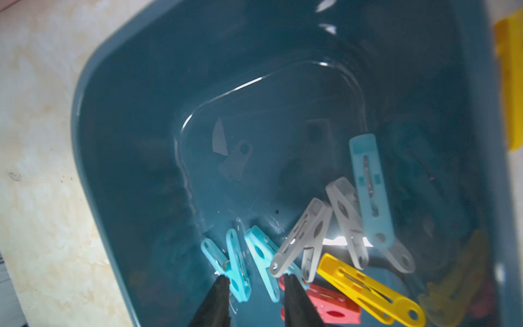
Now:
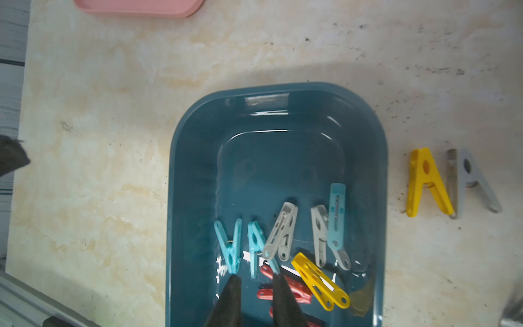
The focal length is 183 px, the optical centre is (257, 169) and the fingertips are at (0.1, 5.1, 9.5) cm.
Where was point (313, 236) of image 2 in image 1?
[340, 227]
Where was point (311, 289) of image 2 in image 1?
[357, 301]
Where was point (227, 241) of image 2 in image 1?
[225, 262]
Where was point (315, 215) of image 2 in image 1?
[335, 197]
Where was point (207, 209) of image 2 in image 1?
[188, 229]
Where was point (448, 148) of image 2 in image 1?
out of view
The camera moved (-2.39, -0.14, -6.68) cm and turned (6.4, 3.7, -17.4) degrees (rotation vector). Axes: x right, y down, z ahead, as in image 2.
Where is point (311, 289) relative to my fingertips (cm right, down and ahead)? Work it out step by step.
Same point in image 1: (357, 301)
Lens distortion: small
With the camera's turn undone = (357, 301) rotated by (-6.4, -3.7, 17.4) degrees = (302, 355)
Parallax in y = 355 − 289 = 66 px
Pixels from centre = 355 − 169 = 186 px
Depth = (focal length × move down − pixels from centre × move ahead) / parallax = (183 × (-0.14) − 186 × (-6.68)) / 66 = (-25.62 − (-1242.48)) / 66 = 1216.86 / 66 = 18.4 cm
Right of the camera ≈ 5.4 cm
Down from the camera ≈ 11.2 cm
From the fingertips = (right, down, depth) − fingertips = (5.4, 11.2, 18.4) − (0.1, 5.1, 9.5) = (5.3, 6.1, 8.9) cm
Between the fingers? no
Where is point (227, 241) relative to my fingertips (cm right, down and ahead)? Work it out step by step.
Same point in image 1: (225, 262)
Lens distortion: small
With the camera's turn undone = (225, 262) rotated by (-6.4, -3.7, 17.4) degrees = (178, 274)
Parallax in x = 178 − 227 = -49 px
Pixels from centre = 178 − 257 = -79 px
Depth = (focal length × move right − pixels from centre × move ahead) / parallax = (183 × (-2.39) − (-79) × (-6.68)) / (-49) = (-437.37 − 527.72) / (-49) = -965.09 / (-49) = 19.7 cm
Right of the camera ≈ -3.3 cm
Down from the camera ≈ 7.2 cm
From the fingertips = (right, down, depth) − fingertips = (-3.3, 7.2, 19.7) − (0.1, 5.1, 9.5) = (-3.4, 2.1, 10.2) cm
Between the fingers? no
